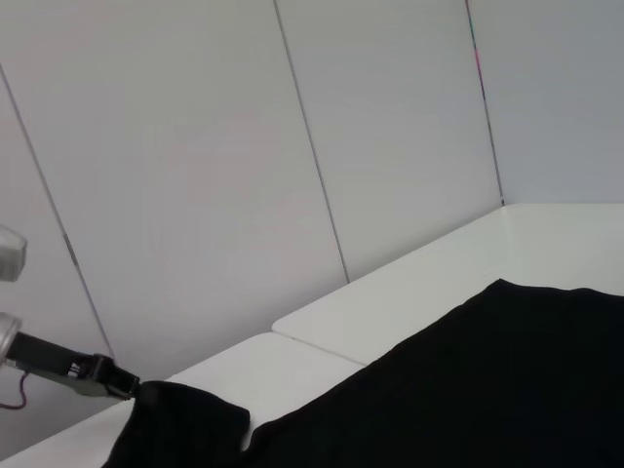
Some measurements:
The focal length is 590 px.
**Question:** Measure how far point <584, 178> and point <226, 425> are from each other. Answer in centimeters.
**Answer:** Approximately 73.7 cm.

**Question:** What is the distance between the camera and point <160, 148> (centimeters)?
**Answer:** 83.0 cm from the camera.

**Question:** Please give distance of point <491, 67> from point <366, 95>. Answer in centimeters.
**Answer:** That's roughly 25.0 cm.

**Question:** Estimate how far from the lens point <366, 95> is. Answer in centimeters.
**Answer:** It's about 98.4 cm away.

